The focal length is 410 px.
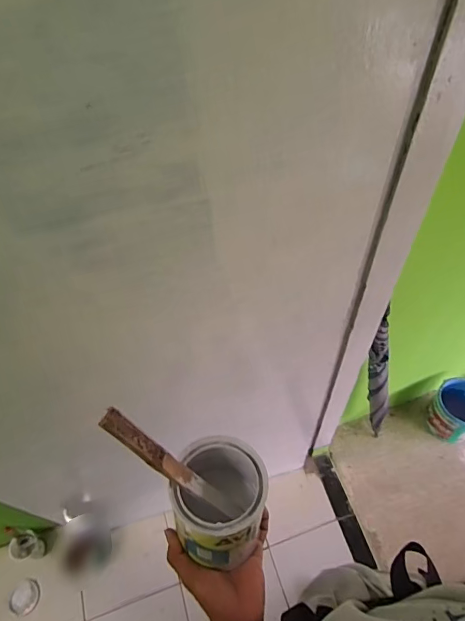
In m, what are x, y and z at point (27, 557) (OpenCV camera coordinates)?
(-0.719, 0.866, 1.452)

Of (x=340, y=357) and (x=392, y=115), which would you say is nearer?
(x=392, y=115)

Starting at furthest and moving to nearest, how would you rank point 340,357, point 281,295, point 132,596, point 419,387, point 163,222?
point 419,387 → point 132,596 → point 340,357 → point 281,295 → point 163,222

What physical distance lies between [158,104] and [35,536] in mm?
1567

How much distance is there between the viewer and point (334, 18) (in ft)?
1.088

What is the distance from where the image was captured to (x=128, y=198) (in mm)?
411

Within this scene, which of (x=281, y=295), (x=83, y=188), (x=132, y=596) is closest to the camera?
(x=83, y=188)

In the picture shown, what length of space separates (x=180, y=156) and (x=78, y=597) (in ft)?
5.190

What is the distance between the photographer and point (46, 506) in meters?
1.346

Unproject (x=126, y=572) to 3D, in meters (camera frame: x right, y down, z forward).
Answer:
(-0.369, 0.912, 1.440)

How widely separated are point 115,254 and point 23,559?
1.466m

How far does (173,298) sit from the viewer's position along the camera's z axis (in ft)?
1.869

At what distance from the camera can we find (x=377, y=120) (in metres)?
0.416

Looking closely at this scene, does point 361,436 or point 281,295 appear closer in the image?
point 281,295

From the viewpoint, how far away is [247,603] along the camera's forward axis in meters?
0.459

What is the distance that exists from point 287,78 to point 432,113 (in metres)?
0.205

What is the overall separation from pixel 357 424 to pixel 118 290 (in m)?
1.360

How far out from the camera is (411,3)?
0.336 meters

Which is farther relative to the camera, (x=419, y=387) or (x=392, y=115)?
(x=419, y=387)

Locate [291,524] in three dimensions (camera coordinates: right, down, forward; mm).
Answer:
(205, 746, 1440)

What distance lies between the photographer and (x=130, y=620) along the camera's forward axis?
4.570ft

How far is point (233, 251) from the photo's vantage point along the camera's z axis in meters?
0.505
